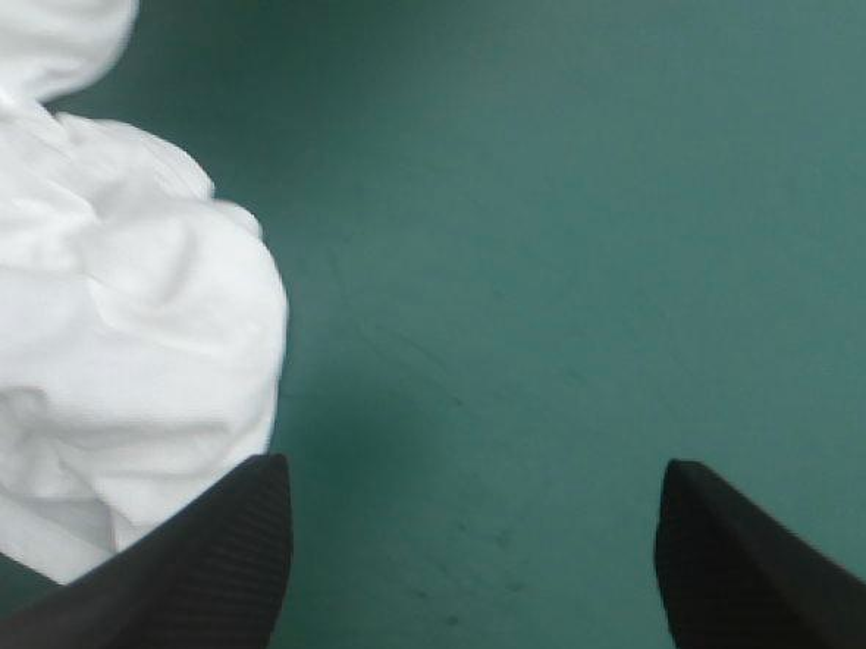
the T-shirt near (119, 325) sideways correction:
0.128 m left
the T-shirt near (119, 325) camera distance:
0.265 m
